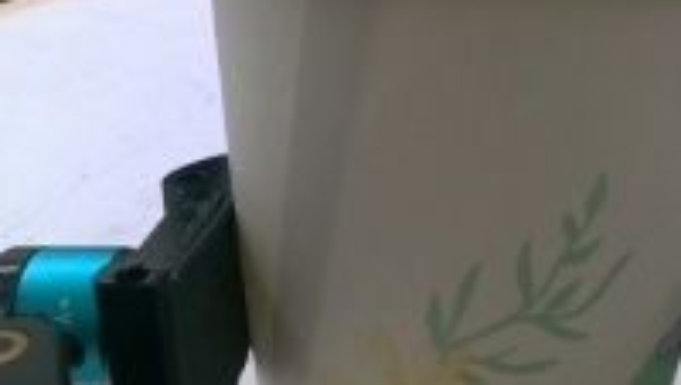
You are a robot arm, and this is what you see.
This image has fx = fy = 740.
How much distance separates the camera from the cup at pixel (474,267), in mm? Number only. Answer: 67
Need depth of the spot at pixel (165,366) from the camera. Measure in mm. Number only. Answer: 75
distance from camera to the spot at pixel (158,287), in mm? Number only. Answer: 72
Give me the depth of the spot at pixel (39,28). Measure in mm. Number only. Answer: 492
